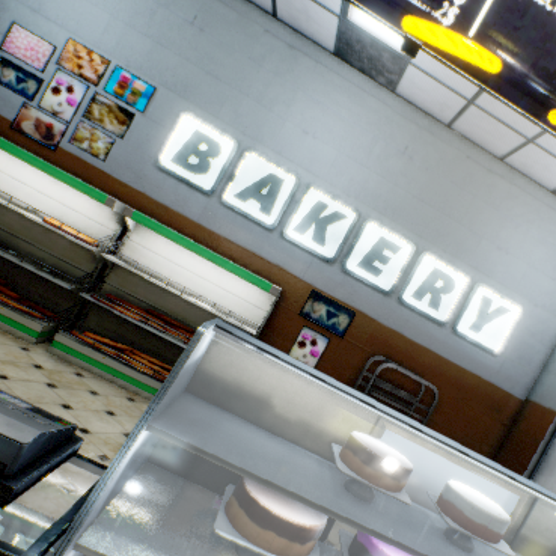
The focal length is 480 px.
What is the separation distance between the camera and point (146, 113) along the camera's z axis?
683cm

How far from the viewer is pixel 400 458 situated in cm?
198

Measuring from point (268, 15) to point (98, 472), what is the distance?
638 cm

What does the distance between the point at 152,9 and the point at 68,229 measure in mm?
3012

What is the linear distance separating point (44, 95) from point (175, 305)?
9.94 feet

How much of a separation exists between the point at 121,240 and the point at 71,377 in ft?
6.45

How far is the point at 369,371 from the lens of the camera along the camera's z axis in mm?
6614

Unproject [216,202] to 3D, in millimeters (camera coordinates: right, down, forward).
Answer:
(-756, -957, 6762)

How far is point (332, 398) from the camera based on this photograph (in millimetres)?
2245

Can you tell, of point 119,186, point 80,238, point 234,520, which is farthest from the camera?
point 119,186

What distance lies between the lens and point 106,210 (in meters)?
6.71

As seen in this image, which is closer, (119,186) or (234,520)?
(234,520)

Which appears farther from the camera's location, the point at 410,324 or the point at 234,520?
the point at 410,324

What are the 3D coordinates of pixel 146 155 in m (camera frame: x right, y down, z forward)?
(-1.62, -1.53, 6.82)

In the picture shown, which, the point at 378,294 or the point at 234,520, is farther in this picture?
the point at 378,294

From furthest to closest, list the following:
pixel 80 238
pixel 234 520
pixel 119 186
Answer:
pixel 119 186 > pixel 80 238 > pixel 234 520

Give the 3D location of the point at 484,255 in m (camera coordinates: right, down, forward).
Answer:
(2.97, -0.32, 6.59)

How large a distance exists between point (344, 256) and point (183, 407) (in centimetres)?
489

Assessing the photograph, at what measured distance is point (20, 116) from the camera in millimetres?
6873

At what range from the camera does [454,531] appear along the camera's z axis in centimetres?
194

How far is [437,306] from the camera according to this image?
6.55 metres

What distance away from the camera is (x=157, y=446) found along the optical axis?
7.45ft

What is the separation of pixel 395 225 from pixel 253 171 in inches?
80.4
